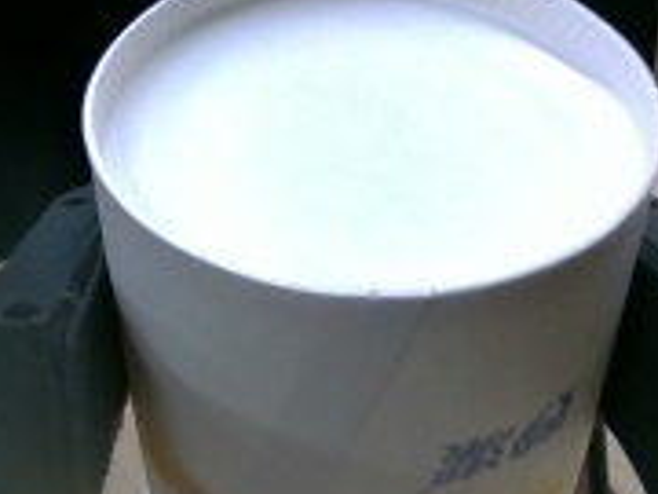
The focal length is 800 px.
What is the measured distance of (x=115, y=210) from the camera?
0.069m

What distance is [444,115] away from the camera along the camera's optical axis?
0.265 ft

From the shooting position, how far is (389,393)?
6.7 cm

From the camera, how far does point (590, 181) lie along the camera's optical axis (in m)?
0.074

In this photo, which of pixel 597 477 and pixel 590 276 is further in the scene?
pixel 597 477

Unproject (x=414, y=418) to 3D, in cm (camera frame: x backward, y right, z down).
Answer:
(-6.9, 0.7, 1.4)

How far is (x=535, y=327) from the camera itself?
0.067 metres

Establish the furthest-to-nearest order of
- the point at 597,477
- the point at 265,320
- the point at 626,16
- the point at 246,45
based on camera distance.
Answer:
the point at 626,16, the point at 597,477, the point at 246,45, the point at 265,320

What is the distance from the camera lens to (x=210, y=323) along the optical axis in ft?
0.221

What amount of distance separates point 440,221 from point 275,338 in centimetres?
1.8

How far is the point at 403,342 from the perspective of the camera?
0.064 m

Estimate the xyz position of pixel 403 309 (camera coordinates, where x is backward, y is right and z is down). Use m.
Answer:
(-0.062, 0.006, 0.005)

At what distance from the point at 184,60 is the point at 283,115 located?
0.014m

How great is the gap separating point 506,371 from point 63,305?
0.133 feet

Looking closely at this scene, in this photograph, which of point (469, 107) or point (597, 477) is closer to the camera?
point (469, 107)

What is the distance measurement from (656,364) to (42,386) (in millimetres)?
62

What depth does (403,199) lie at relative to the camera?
0.073 metres

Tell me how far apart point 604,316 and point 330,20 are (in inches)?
1.74

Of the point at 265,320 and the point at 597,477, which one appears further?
the point at 597,477

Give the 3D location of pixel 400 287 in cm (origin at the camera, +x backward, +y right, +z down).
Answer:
(-6.2, 0.5, 0.3)

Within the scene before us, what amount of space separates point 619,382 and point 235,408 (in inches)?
1.83

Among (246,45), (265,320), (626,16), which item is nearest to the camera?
(265,320)

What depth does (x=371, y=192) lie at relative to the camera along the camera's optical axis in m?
0.074
